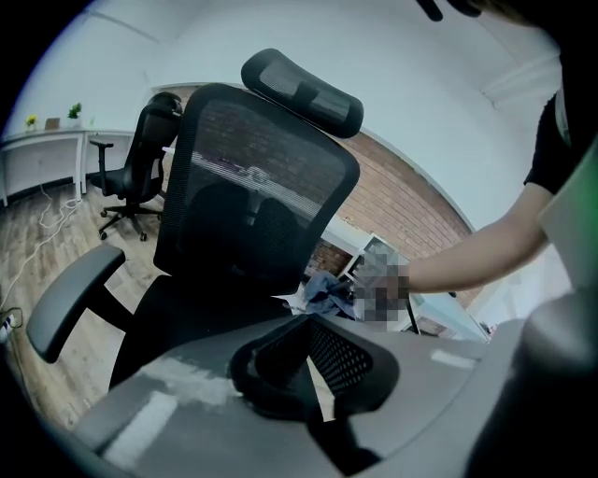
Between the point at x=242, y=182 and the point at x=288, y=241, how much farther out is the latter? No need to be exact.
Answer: The front-to-back separation from the point at x=242, y=182 back to the point at x=288, y=241 is 0.10 m.
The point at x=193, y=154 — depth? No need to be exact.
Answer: Measured from the camera, the point at x=193, y=154 is 0.24 m away.
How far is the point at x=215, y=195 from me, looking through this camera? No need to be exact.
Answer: Seen from the camera, the point at x=215, y=195 lies at a depth of 0.29 m.
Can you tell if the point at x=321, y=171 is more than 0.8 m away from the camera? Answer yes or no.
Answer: No.
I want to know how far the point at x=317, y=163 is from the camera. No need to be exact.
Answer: The range from the camera to the point at x=317, y=163 is 0.36 m.
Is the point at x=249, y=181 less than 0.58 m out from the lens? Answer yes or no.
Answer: Yes.
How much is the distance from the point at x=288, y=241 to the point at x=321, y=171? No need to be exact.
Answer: In the real scene, the point at x=288, y=241 and the point at x=321, y=171 are separated by 0.22 m, point to point.
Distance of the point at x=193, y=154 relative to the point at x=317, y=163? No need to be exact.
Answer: The point at x=317, y=163 and the point at x=193, y=154 are 0.31 m apart.
